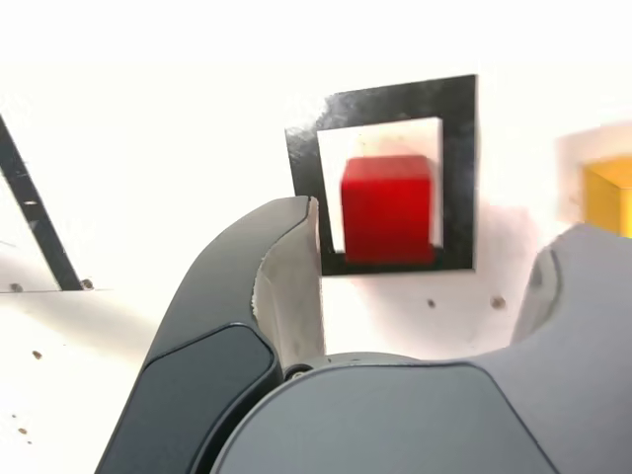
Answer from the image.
Q1. In a horizontally flipped copy of this photo, is the red cube near (385, 190) to the left or right of the yellow solid-coloured cube near (606, 178)?
A1. right

Q2. Starting at the red cube near (385, 190) and applying the offset to the yellow solid-coloured cube near (606, 178) twice, on which side of the yellow solid-coloured cube near (606, 178) do you land, left or right?
A2. right

